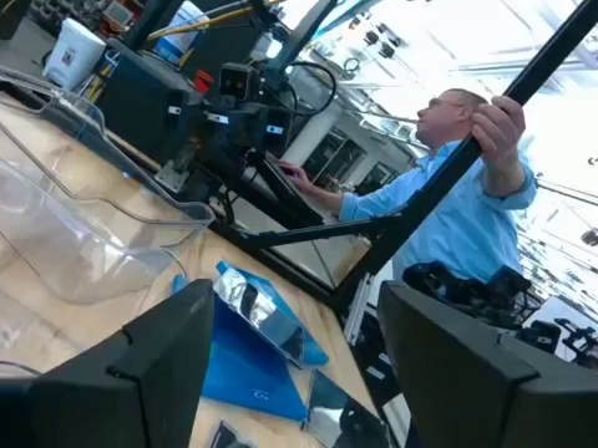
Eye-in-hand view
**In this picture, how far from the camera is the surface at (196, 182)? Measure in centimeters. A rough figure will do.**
Around 73 cm.

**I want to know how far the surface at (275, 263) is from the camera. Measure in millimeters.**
Roughly 724 mm.

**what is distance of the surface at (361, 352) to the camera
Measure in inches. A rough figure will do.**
27 in, roughly.

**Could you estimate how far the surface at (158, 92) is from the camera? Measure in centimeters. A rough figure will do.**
Around 96 cm.

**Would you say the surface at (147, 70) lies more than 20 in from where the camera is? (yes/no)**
yes

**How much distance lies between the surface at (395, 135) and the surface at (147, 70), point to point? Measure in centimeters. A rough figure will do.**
I'd say 343 cm.

